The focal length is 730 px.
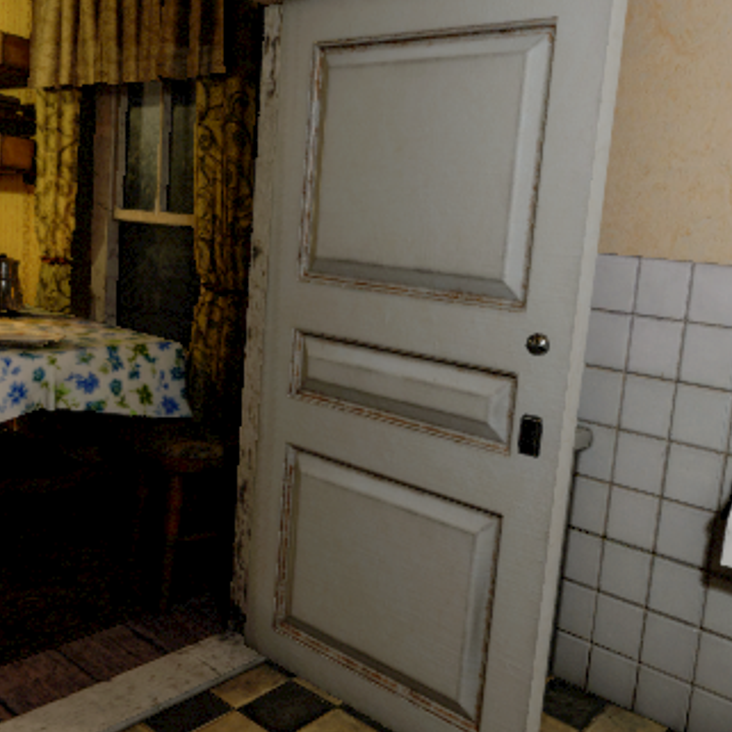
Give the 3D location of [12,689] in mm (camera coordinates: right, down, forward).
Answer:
(-1011, 960, 2419)

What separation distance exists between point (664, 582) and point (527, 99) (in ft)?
4.95

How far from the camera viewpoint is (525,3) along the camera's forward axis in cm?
170

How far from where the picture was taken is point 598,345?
7.49ft

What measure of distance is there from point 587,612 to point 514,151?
154 centimetres

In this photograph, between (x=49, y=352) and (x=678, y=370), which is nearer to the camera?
(x=678, y=370)

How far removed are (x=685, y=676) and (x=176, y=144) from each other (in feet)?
11.0

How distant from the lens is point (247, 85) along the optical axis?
126 inches

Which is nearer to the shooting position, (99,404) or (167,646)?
(167,646)

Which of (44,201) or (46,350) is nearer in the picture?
(46,350)

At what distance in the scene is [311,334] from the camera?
90.8 inches

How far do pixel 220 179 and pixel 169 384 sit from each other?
0.95 metres

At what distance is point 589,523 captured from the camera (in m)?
2.35

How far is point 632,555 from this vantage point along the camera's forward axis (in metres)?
2.24

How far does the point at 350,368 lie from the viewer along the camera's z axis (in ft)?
7.16

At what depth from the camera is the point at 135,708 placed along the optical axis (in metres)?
2.27

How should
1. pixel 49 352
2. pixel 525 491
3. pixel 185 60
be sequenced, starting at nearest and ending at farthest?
pixel 525 491, pixel 49 352, pixel 185 60

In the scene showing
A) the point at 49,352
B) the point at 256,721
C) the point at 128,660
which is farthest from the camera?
the point at 49,352

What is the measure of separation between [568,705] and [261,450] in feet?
4.28

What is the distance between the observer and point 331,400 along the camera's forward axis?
7.46 feet

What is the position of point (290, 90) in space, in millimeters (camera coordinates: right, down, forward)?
(-207, -837, 2290)

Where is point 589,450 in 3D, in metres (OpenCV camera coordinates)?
(0.75, 0.28, 2.33)

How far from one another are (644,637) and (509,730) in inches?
25.3
